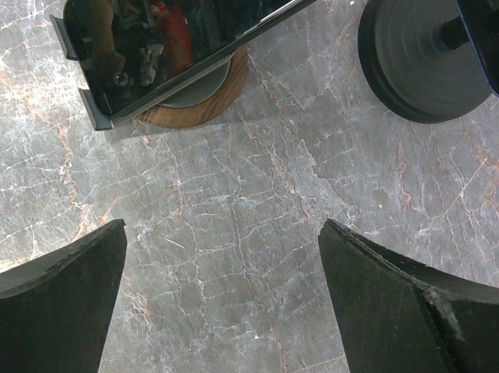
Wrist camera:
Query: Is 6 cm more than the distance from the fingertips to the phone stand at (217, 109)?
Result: no
